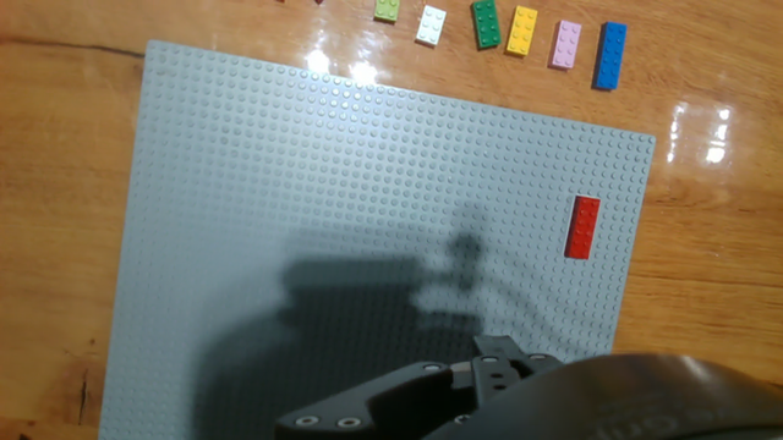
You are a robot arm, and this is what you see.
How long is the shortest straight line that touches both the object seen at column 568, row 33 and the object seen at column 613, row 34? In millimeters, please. 18
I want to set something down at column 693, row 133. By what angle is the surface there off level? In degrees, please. 0
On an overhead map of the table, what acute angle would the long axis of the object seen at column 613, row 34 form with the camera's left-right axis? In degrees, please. 84
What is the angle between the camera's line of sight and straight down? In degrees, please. 9
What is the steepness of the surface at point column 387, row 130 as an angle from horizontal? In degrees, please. 1
